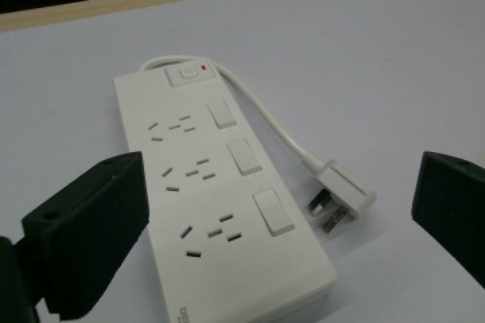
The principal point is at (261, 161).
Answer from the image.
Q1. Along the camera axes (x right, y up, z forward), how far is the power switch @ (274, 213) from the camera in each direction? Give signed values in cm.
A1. 0.7, -2.9, 16.8

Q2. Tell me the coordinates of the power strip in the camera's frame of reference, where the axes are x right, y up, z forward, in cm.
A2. -0.8, -5.5, 15.0

